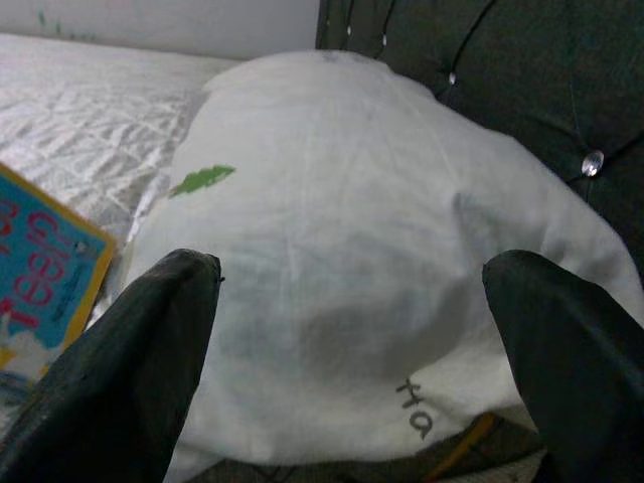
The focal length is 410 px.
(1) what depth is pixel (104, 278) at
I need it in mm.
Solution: 382
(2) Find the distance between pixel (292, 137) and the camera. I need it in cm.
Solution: 30.1
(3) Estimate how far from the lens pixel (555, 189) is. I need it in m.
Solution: 0.276
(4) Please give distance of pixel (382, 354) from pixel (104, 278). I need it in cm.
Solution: 27.4
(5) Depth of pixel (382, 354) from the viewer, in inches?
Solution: 10.1
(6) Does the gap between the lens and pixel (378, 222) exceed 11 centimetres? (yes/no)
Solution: yes
